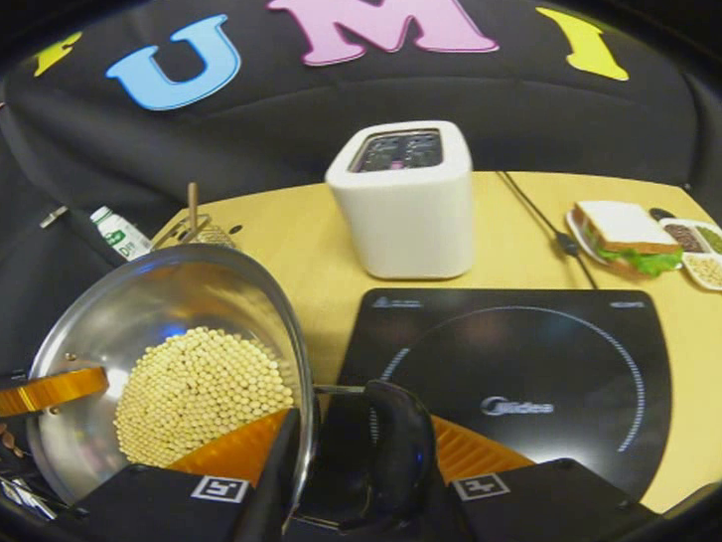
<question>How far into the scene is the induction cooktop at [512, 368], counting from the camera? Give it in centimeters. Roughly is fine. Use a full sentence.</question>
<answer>The range from the camera to the induction cooktop at [512, 368] is 19cm.</answer>
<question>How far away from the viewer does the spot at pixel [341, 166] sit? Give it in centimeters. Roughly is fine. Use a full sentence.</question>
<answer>The camera sees the spot at pixel [341, 166] at a depth of 27cm.</answer>
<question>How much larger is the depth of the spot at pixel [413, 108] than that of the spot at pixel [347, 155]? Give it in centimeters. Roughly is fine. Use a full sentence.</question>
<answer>Relative to the spot at pixel [347, 155], the spot at pixel [413, 108] is further back by 26cm.</answer>
